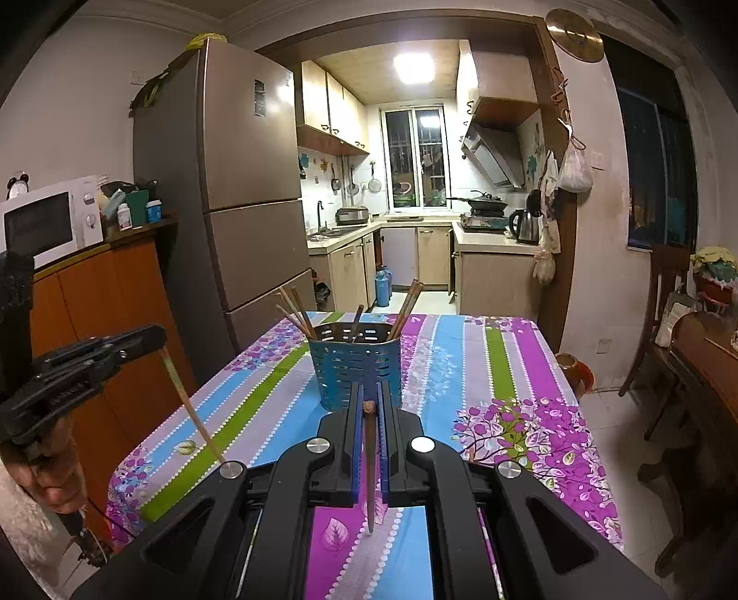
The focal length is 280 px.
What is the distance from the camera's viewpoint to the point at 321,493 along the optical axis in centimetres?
6.5

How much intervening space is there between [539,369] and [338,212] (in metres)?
2.935

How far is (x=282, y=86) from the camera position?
3.072 feet

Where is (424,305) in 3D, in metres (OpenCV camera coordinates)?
(0.569, -0.091, 2.796)

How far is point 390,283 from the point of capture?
3.025m

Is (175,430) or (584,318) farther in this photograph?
(584,318)

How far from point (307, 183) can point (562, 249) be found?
7.319ft

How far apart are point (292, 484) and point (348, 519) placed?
0.301 metres

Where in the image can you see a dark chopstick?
(369,471)

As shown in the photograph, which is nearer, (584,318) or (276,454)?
(276,454)

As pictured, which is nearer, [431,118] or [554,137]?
[554,137]

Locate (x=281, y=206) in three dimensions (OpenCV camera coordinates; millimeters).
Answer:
(-361, -456, 1100)

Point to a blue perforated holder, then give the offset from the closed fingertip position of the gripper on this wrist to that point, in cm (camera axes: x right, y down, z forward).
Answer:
(355, 369), offset (-1.9, 4.8, 30.5)

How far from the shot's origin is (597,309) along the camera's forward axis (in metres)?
1.141

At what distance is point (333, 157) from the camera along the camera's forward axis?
9.614 feet

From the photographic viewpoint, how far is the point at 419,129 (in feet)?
9.587

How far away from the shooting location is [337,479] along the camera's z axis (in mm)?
69

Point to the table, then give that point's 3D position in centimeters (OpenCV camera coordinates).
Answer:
[484, 369], at (24.1, 11.3, 54.5)

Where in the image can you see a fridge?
[248, 184]

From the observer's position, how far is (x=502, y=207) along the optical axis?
1879mm

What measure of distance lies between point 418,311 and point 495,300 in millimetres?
1131
